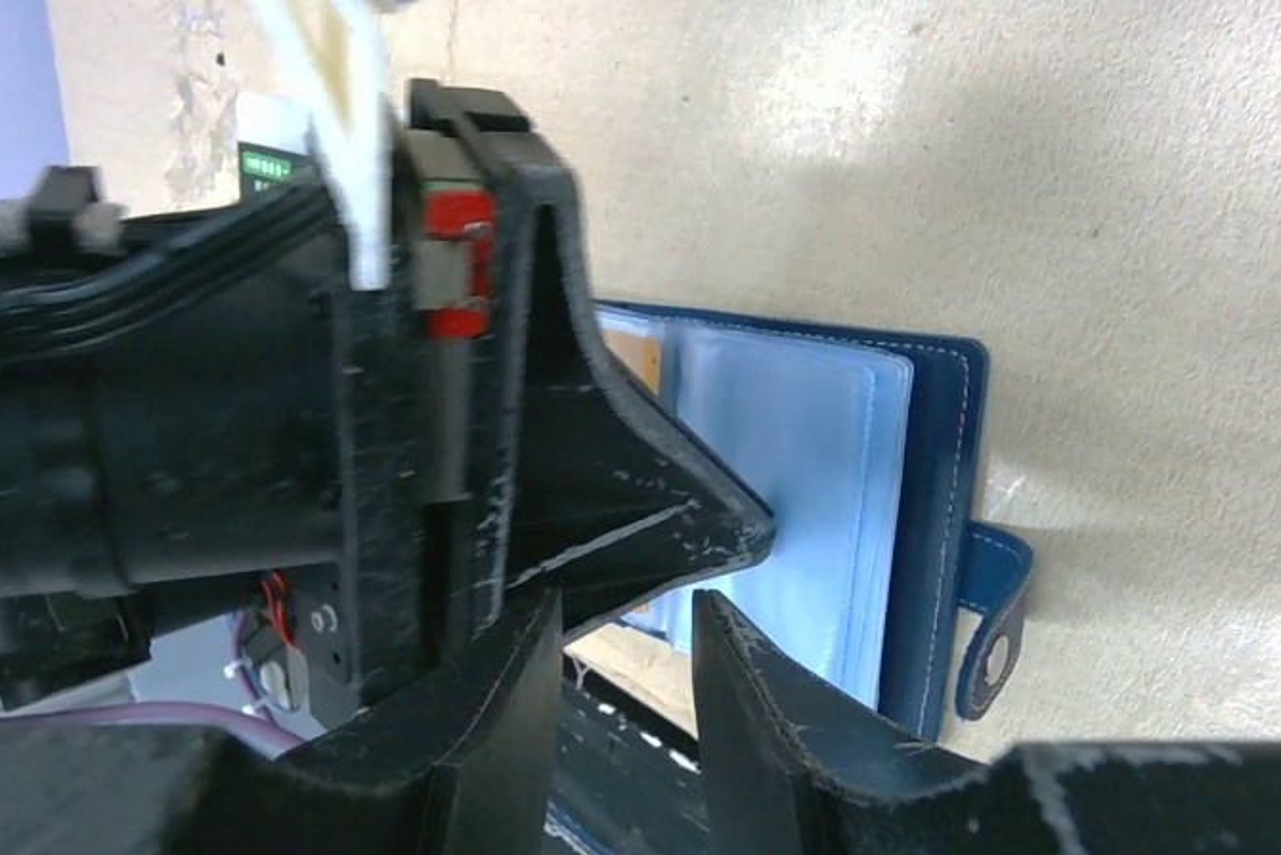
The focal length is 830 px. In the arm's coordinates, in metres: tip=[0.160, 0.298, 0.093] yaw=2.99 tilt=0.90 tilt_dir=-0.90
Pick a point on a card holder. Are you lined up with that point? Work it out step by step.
Card holder: pixel (958, 563)
Going straight down, the gripper lands at: (823, 528)
Error right in the image ≈ 0.029 m
Error up in the image ≈ -0.005 m
Image right, in the arm's axes = (cos(yaw), sin(yaw)) = (cos(2.99), sin(2.99)) = (-0.989, 0.151)
Image up, in the arm's axes = (-sin(yaw), cos(yaw)) = (-0.151, -0.989)
Move = error right · image right + error up · image up = 0.029 · (-0.989, 0.151) + (-0.005) · (-0.151, -0.989) = (-0.028, 0.009) m
New position = tip + move = (0.160, 0.298) + (-0.028, 0.009) = (0.132, 0.307) m
Length of the move = √((-0.028)² + 0.009²) = 0.029 m
Lined up (within 0.02 m)? 0.029 ≥ 0.02, so no
